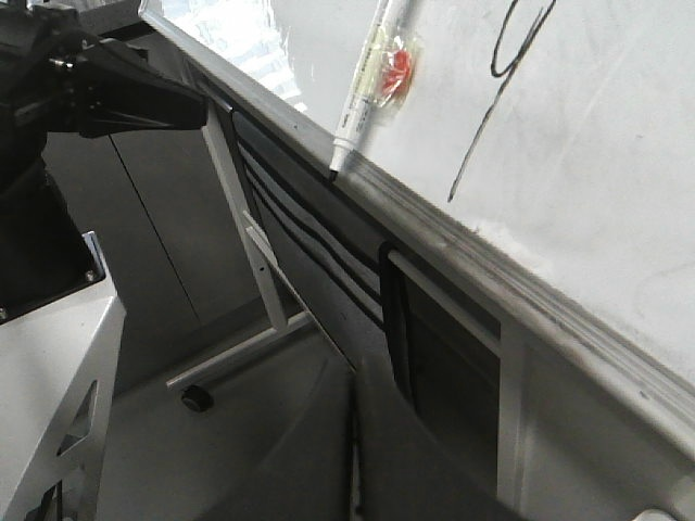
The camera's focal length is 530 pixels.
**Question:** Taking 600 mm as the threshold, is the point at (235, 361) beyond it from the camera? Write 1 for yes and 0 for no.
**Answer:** 1

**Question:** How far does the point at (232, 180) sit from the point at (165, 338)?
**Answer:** 532 mm

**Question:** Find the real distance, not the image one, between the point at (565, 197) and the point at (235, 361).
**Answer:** 1249 mm

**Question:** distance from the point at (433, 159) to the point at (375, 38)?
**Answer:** 82 mm

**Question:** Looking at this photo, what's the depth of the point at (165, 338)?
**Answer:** 1335 mm

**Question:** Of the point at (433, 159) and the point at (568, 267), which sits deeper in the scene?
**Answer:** The point at (433, 159)

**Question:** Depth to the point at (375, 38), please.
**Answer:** 311 mm

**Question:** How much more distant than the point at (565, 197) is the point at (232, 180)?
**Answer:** 786 mm

